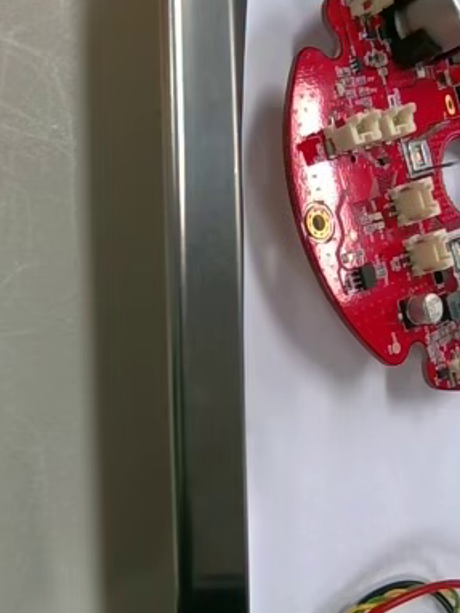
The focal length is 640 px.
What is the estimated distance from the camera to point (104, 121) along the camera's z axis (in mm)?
122

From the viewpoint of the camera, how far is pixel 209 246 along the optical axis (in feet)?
0.32

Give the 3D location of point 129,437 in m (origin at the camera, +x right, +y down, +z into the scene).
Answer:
(-0.019, 0.025, 0.121)

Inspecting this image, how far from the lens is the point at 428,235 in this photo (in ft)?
0.44

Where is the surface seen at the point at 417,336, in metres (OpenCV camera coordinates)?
(0.041, 0.007, 0.138)

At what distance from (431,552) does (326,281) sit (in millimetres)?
80

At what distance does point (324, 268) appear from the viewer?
128 mm

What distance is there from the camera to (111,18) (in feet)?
0.41

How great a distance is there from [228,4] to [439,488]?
0.12m

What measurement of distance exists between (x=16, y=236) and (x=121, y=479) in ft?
0.16

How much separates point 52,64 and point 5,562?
89 mm

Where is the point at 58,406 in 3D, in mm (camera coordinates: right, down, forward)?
(-31, 18, 115)

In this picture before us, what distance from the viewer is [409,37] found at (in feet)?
0.46

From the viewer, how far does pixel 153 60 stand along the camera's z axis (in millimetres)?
127

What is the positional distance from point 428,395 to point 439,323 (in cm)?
2.5

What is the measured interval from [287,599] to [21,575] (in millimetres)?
59

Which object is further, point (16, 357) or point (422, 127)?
point (422, 127)

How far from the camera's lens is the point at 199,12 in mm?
98

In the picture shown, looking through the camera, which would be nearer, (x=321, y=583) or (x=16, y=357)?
(x=16, y=357)

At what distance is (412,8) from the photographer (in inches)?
5.35

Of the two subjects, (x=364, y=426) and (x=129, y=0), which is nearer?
(x=129, y=0)
